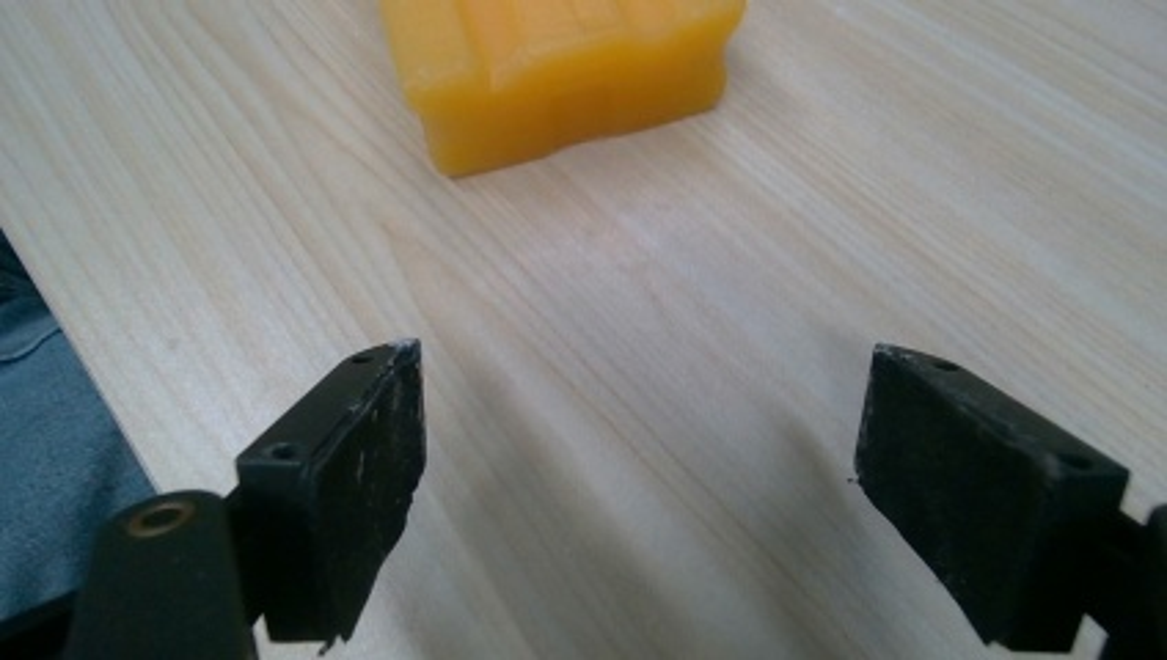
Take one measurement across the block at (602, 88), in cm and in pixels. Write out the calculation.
True size ≈ 7.1 cm
Opposite edges: (403, 88), (722, 88)
Apparent size = 722 - 403 = 319 px
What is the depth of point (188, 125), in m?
0.153
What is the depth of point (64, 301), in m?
0.135
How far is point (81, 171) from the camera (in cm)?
14.9
